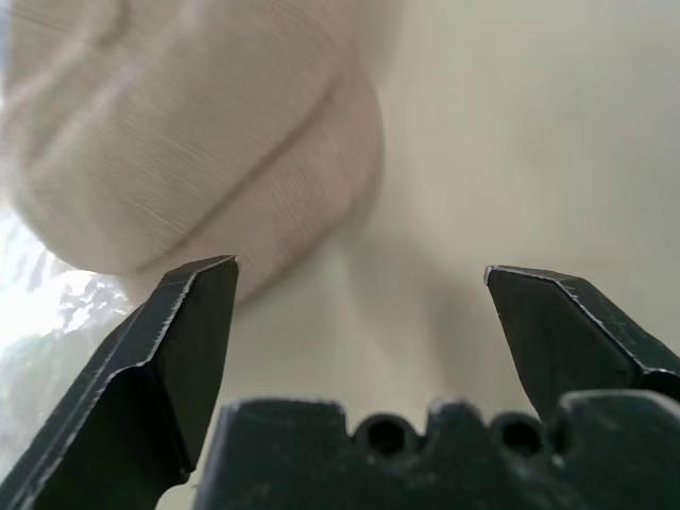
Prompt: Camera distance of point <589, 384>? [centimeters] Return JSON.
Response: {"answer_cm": 6.7}

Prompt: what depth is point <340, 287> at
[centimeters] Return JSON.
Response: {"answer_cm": 14.1}

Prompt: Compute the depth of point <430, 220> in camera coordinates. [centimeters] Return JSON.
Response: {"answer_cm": 13.4}

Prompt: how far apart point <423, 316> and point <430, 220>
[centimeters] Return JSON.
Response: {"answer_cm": 3.0}

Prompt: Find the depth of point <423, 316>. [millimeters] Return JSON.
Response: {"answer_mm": 127}

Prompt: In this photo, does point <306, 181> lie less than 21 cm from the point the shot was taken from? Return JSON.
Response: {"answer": true}

